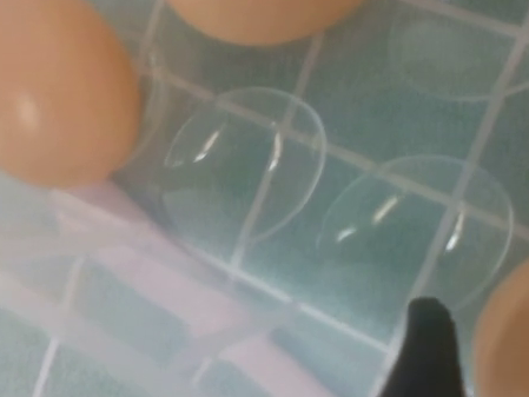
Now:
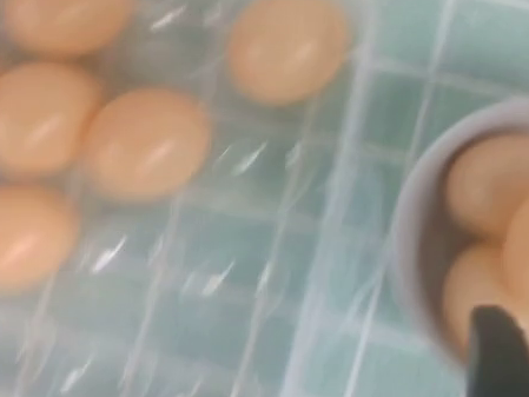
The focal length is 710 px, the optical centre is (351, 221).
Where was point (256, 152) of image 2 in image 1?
out of view
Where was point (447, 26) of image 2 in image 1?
out of view
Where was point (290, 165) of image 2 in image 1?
out of view
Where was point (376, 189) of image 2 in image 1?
out of view
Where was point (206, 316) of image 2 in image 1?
out of view
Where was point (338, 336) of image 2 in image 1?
out of view
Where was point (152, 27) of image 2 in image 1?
out of view
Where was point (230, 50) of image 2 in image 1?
out of view
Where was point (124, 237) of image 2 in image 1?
out of view
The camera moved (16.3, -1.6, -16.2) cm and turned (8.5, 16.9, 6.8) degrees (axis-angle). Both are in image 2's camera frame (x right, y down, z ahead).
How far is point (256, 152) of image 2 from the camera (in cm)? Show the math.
Same point in image 1: out of view, so can't triangulate
Depth: about 31.7 cm
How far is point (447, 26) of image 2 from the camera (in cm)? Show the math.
Same point in image 1: out of view, so can't triangulate
Depth: about 31.2 cm
